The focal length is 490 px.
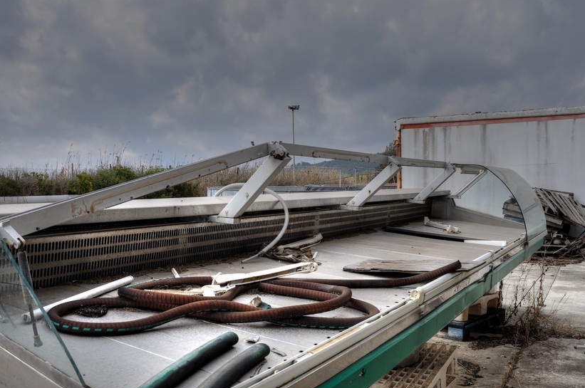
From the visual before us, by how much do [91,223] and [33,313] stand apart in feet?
4.71

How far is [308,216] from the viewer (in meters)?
3.89

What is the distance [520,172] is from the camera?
35.7 ft

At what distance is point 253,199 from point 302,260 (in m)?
0.54

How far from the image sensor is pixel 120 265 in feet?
8.26

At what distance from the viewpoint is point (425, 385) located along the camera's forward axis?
302 centimetres

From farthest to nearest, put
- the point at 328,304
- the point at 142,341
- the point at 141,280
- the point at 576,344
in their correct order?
the point at 576,344 > the point at 141,280 > the point at 328,304 > the point at 142,341

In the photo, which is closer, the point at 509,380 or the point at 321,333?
the point at 321,333

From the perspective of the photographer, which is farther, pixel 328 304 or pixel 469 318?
pixel 469 318

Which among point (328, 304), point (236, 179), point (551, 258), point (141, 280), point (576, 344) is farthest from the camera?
point (236, 179)

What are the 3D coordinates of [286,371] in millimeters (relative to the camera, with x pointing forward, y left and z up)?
(1242, 15, -453)

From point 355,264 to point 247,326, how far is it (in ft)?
4.55

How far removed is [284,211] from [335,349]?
1952 millimetres

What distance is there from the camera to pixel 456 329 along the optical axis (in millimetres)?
4993

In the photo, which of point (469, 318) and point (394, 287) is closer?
point (394, 287)

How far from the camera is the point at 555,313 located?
591 centimetres

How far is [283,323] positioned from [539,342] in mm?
4210

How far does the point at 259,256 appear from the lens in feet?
10.4

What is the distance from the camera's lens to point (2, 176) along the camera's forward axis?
11766 mm

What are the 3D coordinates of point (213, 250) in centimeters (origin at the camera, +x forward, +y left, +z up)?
(305, 50, -36)

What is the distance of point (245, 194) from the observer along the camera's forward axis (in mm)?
2865

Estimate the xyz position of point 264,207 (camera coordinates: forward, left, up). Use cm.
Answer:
(346, 20, -10)

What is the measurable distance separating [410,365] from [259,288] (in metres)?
1.63
